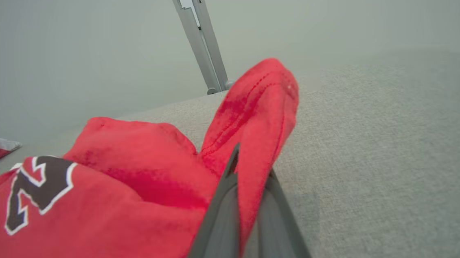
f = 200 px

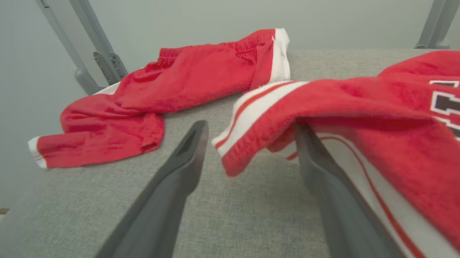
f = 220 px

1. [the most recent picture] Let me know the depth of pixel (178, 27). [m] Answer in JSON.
{"result_m": 0.653}
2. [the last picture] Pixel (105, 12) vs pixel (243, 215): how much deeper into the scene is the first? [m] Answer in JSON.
{"result_m": 0.508}
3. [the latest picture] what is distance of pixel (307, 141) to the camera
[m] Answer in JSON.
{"result_m": 0.090}
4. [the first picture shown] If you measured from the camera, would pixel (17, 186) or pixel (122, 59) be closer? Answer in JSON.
{"result": "pixel (17, 186)"}
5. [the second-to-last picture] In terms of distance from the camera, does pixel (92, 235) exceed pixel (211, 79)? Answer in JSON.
{"result": false}
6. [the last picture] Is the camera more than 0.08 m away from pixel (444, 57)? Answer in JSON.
{"result": true}
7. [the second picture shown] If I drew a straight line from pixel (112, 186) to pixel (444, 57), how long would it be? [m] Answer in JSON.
{"result_m": 0.305}
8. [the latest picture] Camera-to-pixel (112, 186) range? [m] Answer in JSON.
{"result_m": 0.202}
